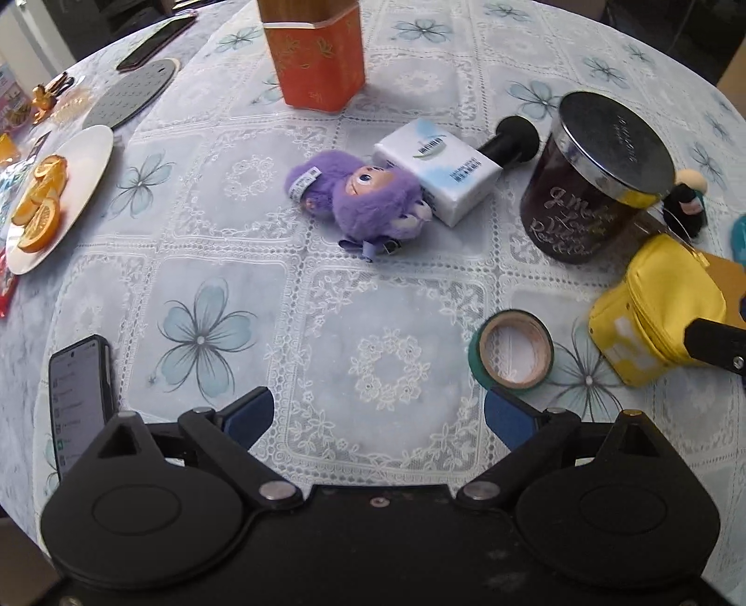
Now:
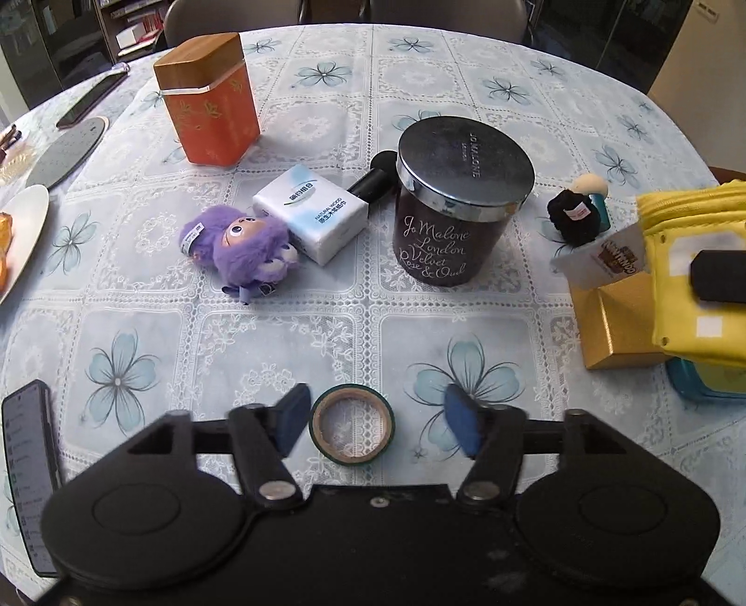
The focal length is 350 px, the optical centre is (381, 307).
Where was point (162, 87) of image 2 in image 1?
[265, 20]
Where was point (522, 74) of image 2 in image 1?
[616, 56]
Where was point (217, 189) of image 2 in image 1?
[323, 134]
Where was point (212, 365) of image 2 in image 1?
[323, 326]
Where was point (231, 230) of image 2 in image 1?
[358, 177]
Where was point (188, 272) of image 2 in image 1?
[293, 221]
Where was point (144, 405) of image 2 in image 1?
[234, 368]
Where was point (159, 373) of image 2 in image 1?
[255, 332]
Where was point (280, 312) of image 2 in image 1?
[404, 273]
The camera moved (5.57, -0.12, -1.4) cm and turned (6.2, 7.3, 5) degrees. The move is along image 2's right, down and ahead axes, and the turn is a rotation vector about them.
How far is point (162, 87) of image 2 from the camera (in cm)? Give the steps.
In image 1: (265, 20)
Lens distortion: too large to triangulate
Depth ≈ 20.6 cm
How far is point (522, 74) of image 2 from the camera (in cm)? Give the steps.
In image 1: (616, 56)
Lens distortion: too large to triangulate
Depth ≈ 43.4 cm
